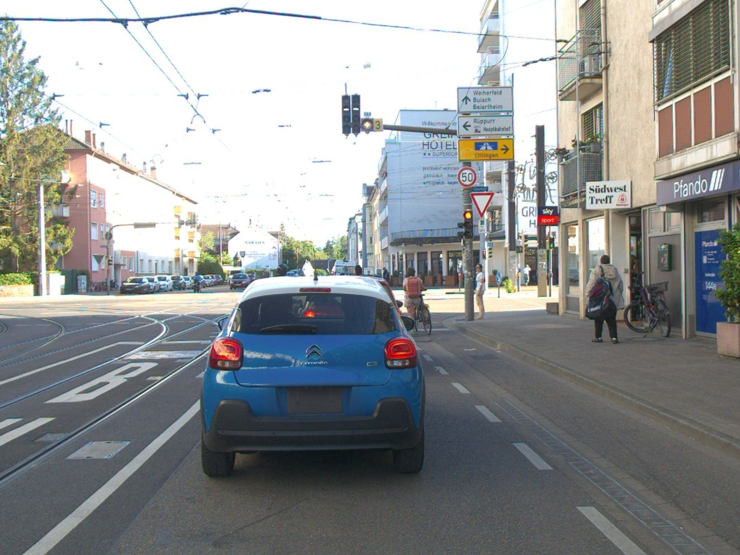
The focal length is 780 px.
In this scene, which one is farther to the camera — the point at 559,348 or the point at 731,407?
the point at 559,348

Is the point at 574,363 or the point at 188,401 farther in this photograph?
the point at 574,363

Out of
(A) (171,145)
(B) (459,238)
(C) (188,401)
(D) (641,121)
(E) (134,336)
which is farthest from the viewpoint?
(B) (459,238)

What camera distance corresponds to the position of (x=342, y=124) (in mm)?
22926

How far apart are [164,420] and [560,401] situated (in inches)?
177

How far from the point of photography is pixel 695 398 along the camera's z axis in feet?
27.5

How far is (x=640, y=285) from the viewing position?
1582cm

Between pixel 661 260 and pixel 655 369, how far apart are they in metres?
5.97

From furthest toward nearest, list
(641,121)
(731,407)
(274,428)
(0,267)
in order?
(0,267) → (641,121) → (731,407) → (274,428)

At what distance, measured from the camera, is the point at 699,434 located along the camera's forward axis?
7127 millimetres

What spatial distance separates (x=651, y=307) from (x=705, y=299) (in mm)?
1592

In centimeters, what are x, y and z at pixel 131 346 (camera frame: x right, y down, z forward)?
(-499, 138, 1651)

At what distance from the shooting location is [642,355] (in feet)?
40.0

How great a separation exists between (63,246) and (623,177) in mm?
59813

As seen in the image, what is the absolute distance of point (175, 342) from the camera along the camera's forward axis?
17092 mm

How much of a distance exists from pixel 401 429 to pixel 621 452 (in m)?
2.22

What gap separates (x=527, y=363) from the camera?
13081 mm

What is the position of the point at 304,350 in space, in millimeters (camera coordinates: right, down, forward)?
(-470, 499, 5593)

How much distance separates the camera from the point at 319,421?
18.1 feet

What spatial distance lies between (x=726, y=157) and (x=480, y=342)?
688cm

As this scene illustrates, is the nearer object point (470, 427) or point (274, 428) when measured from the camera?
point (274, 428)

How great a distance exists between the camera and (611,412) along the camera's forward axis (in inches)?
331

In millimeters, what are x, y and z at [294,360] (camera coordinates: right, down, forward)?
(-539, 567, 5574)
